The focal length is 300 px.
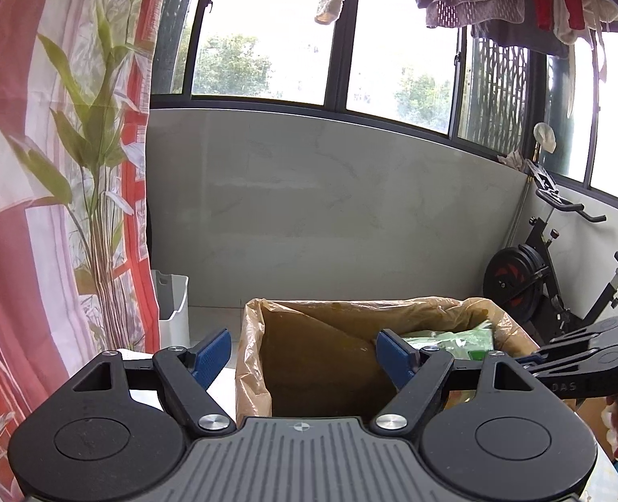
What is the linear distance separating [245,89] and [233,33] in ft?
1.02

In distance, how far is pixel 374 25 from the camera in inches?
48.66

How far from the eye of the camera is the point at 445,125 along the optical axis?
1518mm

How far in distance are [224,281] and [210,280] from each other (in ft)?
0.23

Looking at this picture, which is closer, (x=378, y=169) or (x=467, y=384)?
(x=467, y=384)

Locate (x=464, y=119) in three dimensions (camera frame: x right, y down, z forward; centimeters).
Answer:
(95.7, -81.6, 154.9)

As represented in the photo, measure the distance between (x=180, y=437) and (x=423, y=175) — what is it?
1.60 meters

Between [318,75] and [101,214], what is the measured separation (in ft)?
4.12

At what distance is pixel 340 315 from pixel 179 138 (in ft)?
3.93

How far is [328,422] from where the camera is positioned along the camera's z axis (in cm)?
5.9

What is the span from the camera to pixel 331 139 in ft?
4.29

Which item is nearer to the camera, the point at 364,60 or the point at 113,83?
the point at 113,83

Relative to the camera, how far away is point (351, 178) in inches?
54.85

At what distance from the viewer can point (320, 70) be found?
1298 mm

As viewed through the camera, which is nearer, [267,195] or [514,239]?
[267,195]

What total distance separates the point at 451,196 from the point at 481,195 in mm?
235

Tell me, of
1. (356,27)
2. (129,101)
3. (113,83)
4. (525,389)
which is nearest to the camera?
(525,389)

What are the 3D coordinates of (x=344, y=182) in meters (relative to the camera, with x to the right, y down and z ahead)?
(0.169, -0.323, 1.397)

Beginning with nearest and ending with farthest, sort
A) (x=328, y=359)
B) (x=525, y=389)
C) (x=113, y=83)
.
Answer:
(x=525, y=389)
(x=328, y=359)
(x=113, y=83)

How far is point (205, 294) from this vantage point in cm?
148.2

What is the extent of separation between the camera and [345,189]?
1.41 m

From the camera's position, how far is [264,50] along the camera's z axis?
3.953 ft

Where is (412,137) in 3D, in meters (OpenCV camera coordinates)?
(0.516, -0.568, 1.369)
